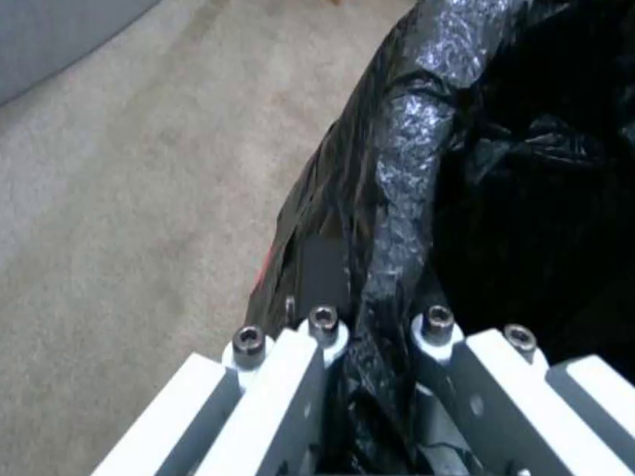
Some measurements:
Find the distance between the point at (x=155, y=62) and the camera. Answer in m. 0.725 m
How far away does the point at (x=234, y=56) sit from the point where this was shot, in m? 0.821 m
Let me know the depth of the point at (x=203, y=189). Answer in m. 0.605 m
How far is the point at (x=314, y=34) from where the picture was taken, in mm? 993 mm
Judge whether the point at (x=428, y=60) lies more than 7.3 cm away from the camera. yes
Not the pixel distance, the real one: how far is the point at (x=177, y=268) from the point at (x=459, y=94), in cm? 47.3 cm
